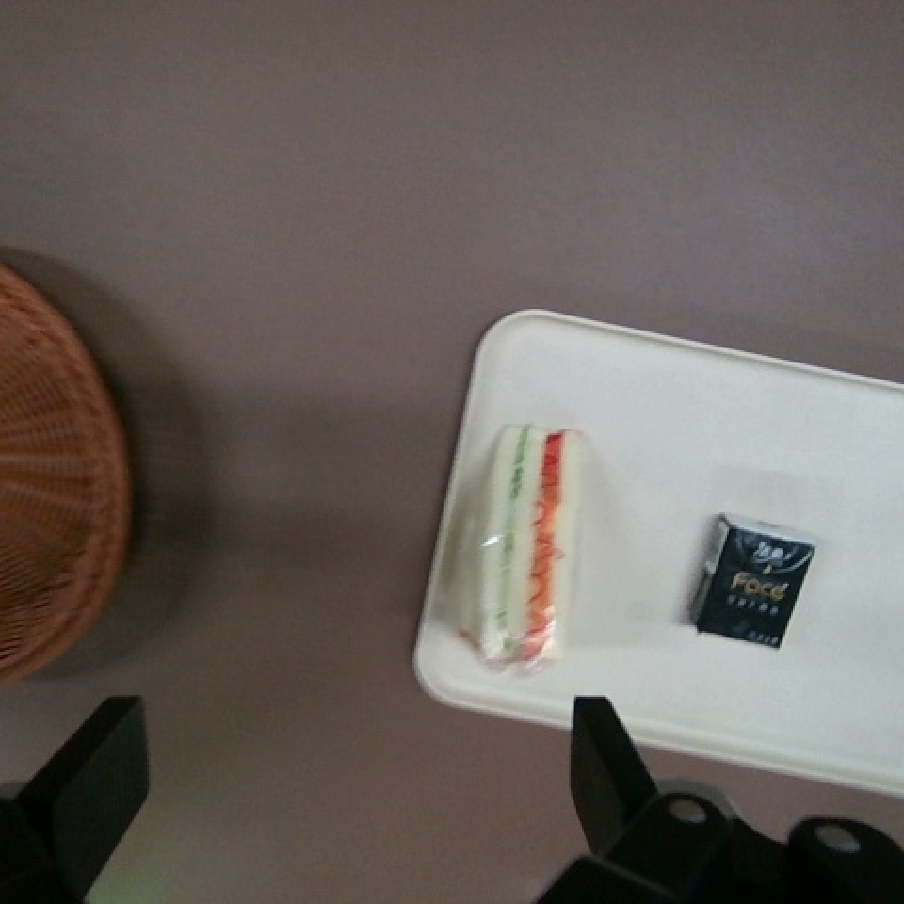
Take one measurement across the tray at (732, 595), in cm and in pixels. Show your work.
Actual size ≈ 26.8 cm
Edges: (700, 757), (780, 360)
Apparent size = sqrt((780 - 700)^2 + (757 - 360)^2) = 405 px
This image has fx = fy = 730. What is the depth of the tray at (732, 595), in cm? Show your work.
Distance from the camera = focal length * actual size / apparent size = 730 * 26.8 / 405 = 48.3 cm
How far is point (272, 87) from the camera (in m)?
0.420
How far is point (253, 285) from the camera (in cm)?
44.5
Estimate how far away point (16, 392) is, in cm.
45.4
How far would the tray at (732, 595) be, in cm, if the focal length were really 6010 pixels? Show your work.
Distance from the camera = focal length * actual size / apparent size = 6010 * 26.8 / 405 = 397.7 cm
